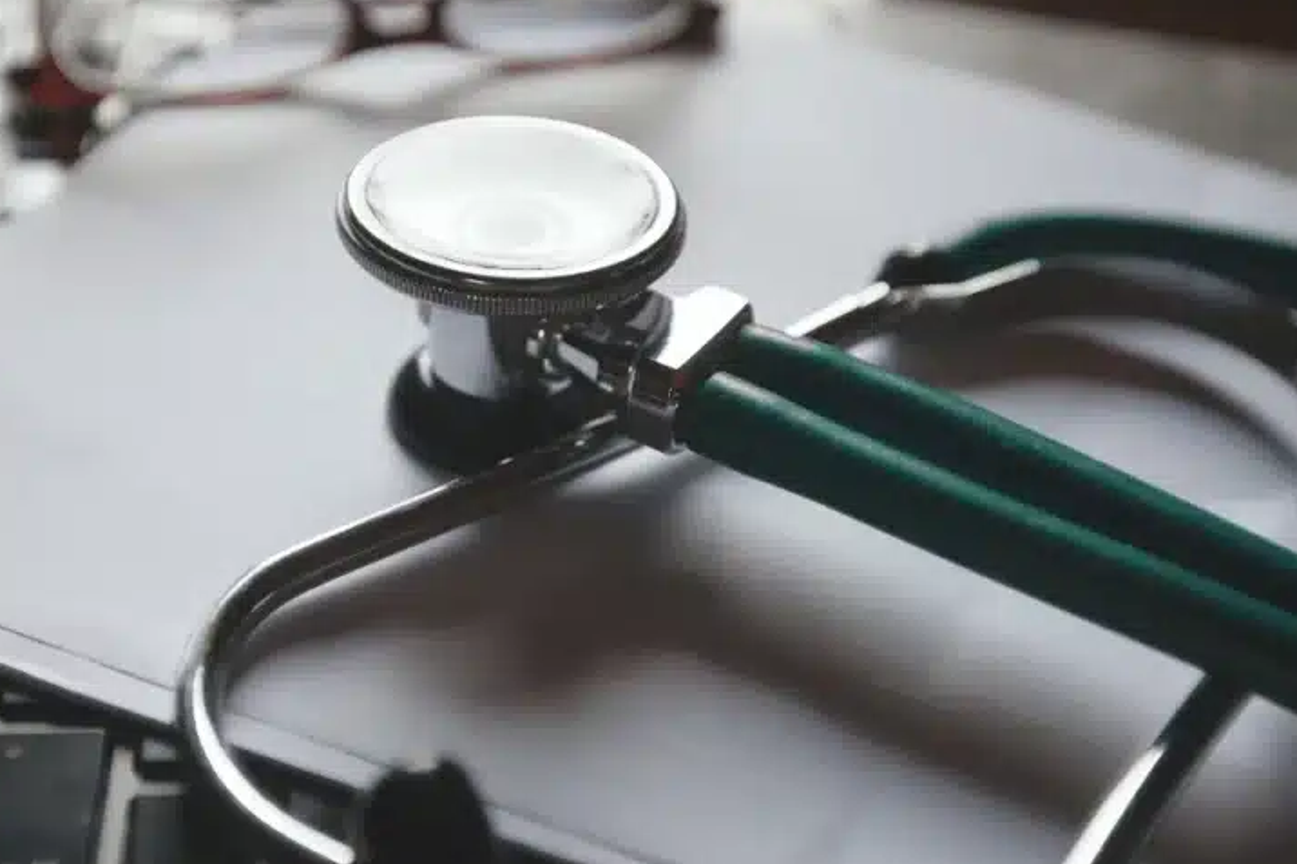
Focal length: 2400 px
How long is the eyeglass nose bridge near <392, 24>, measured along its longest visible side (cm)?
1.8 centimetres

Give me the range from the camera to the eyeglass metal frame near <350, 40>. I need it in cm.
44.5 centimetres

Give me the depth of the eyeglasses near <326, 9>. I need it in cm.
45.7 centimetres

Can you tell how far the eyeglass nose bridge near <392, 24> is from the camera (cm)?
45.4 centimetres

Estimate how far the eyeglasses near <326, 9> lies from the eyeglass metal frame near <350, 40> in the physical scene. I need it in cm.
1.6 centimetres

